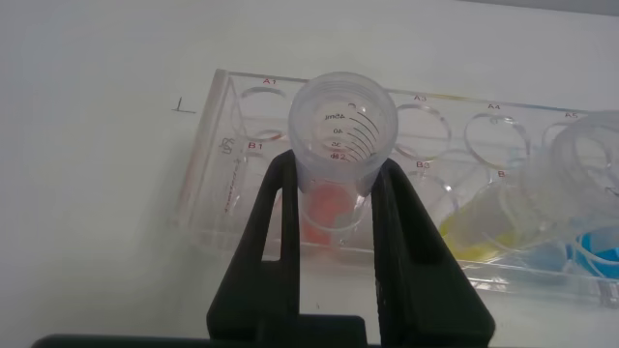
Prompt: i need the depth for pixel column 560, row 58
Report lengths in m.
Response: approximately 0.265 m

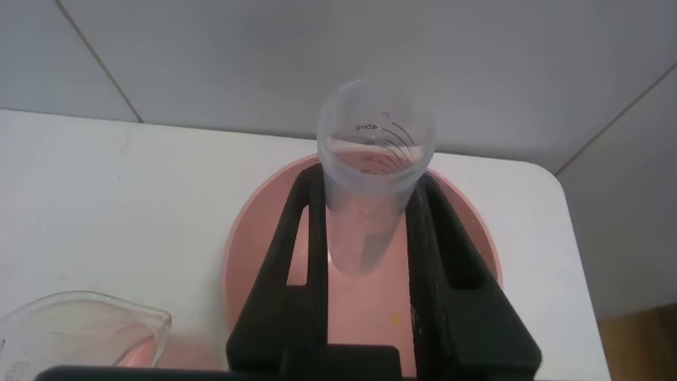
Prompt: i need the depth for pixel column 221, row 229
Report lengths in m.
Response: approximately 0.274 m

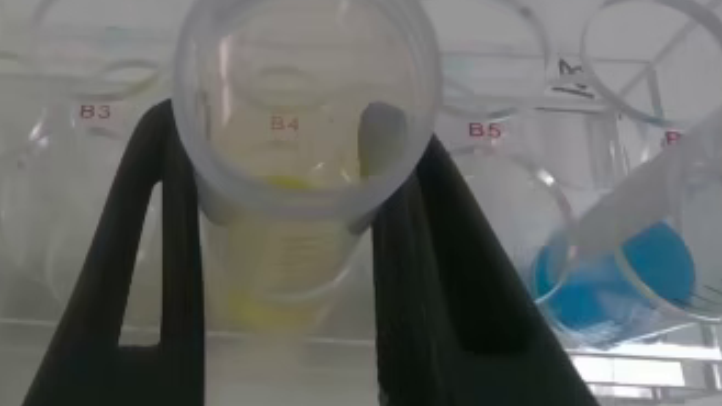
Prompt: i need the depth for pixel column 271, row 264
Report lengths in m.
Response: approximately 0.122 m

